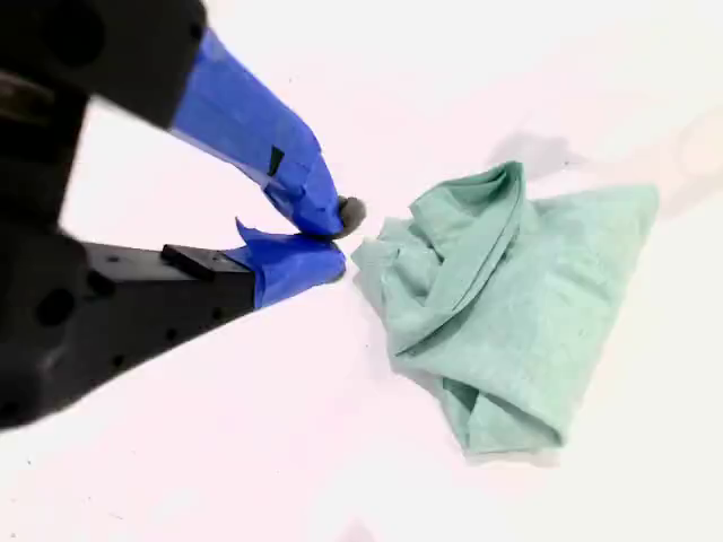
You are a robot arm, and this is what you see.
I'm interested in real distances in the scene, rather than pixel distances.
Point column 366, row 446 from point column 682, row 73, distance?
282 mm.
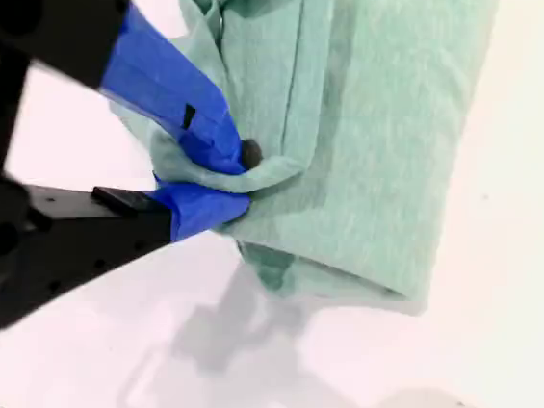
Point column 291, row 305 from point column 73, row 374, distance?
149 mm.
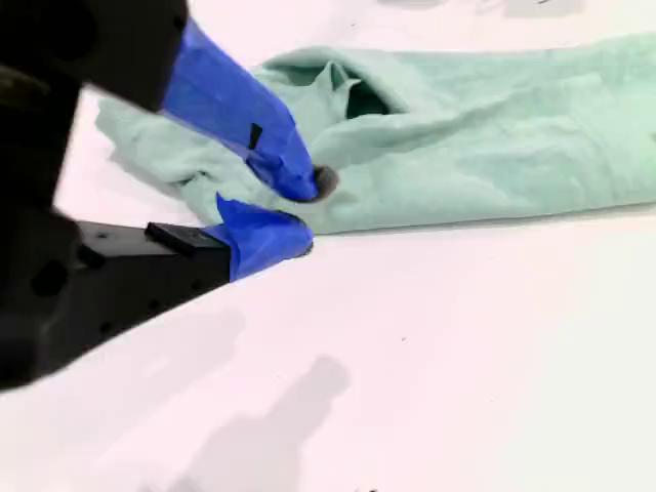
Point column 509, row 409 from point column 626, row 355, distance?
48 mm.
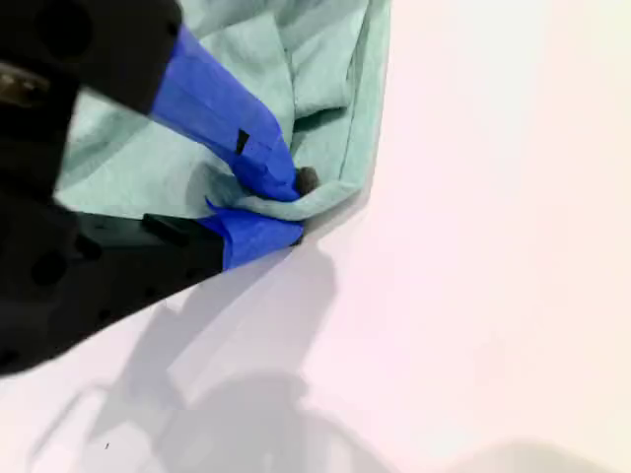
Point column 325, row 367 from point column 326, row 17, distance?
126 mm.
